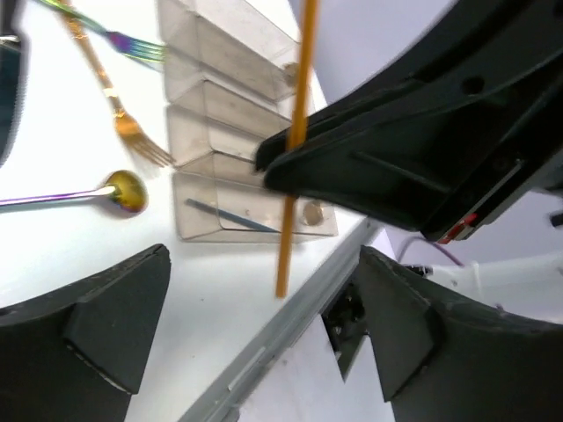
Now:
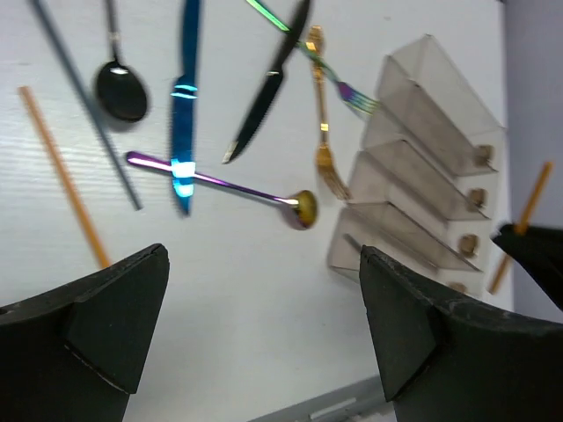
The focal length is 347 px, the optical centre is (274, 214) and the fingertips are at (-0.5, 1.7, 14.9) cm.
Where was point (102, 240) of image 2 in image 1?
out of view
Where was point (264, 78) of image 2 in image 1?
out of view
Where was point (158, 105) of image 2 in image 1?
out of view
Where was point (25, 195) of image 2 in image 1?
out of view
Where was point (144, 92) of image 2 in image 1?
out of view
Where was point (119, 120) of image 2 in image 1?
out of view
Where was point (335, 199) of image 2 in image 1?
[159, 168]
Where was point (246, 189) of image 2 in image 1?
[38, 198]
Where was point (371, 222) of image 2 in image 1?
[206, 176]
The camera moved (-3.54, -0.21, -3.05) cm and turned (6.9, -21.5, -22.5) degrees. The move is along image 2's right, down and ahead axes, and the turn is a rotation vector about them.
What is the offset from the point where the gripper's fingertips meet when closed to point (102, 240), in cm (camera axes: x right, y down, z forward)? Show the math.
Match in image 1: out of view, so can't triangulate
Estimated depth ≈ 25.8 cm
Right of the camera ≈ -13.0 cm
Down from the camera ≈ 1.9 cm
Offset = (right, down, depth) − fingertips = (-13.0, 1.9, 25.8) − (-0.5, 1.7, 14.9) = (-12.5, 0.2, 10.9) cm
Would the fingertips close on that exact spot? no
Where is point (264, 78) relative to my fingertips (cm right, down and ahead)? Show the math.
Match in image 1: out of view, so can't triangulate
Estimated depth ≈ 35.0 cm
Right of the camera = (x − centre x) × depth / focal length = (264 − 274) × 35.0 / 347 = -1.0 cm
Down from the camera = (y − centre y) × depth / focal length = (78 − 214) × 35.0 / 347 = -13.7 cm
Offset = (right, down, depth) − fingertips = (-1.0, -13.7, 35.0) − (-0.5, 1.7, 14.9) = (-0.5, -15.4, 20.1) cm
Would the fingertips close on that exact spot? no
